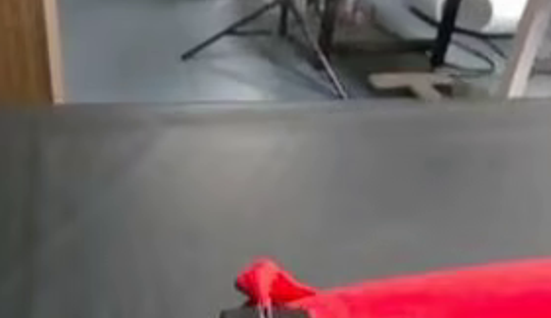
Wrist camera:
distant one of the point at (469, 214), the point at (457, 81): The point at (457, 81).
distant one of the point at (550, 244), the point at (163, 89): The point at (163, 89).
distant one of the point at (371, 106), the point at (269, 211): The point at (371, 106).
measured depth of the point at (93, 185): 39.8 cm.
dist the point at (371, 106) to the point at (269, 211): 16.9 cm.
